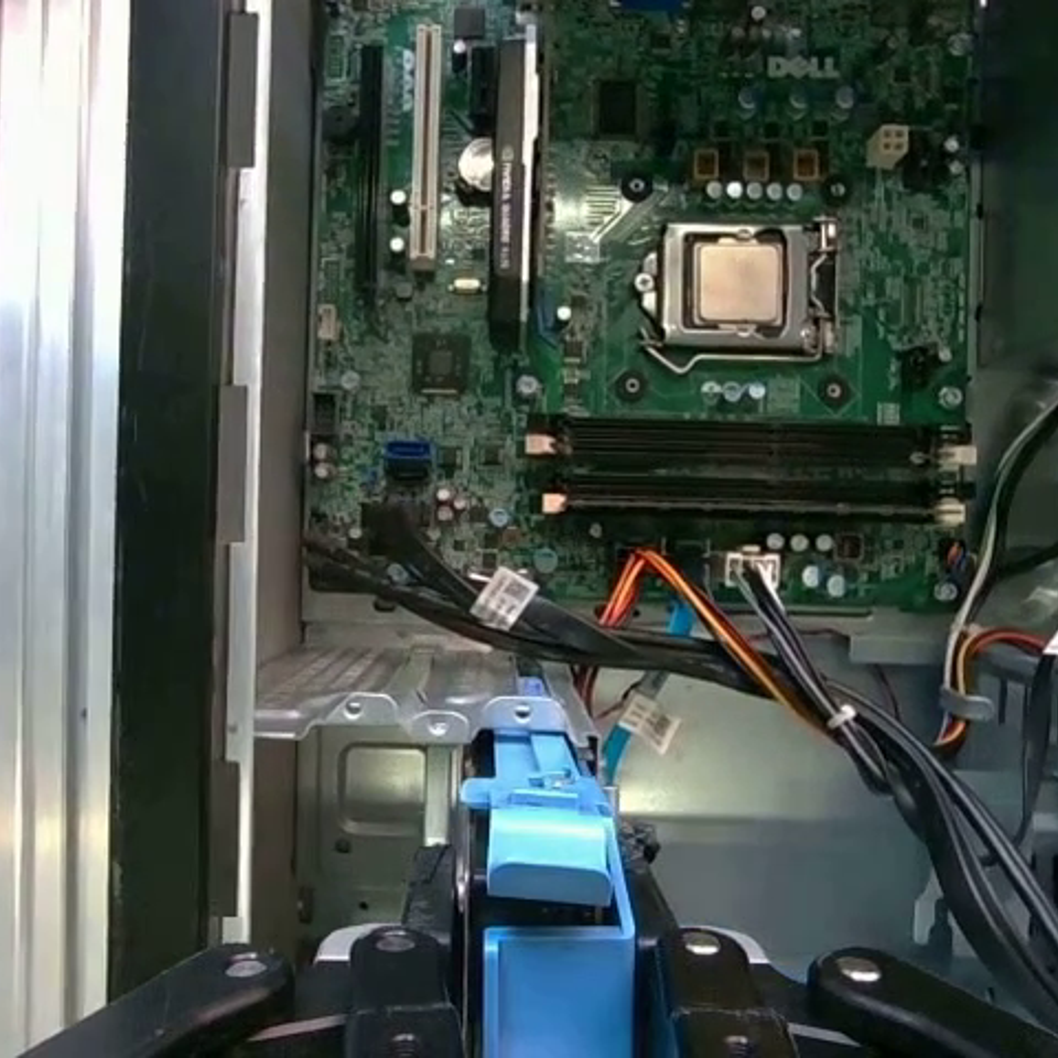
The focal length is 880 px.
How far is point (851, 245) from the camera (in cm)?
32.3
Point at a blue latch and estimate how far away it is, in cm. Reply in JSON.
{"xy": [552, 838], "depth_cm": 12.3}
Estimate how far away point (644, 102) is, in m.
0.324
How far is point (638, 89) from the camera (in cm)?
32.4
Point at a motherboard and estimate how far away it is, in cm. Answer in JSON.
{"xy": [644, 243], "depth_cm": 32.4}
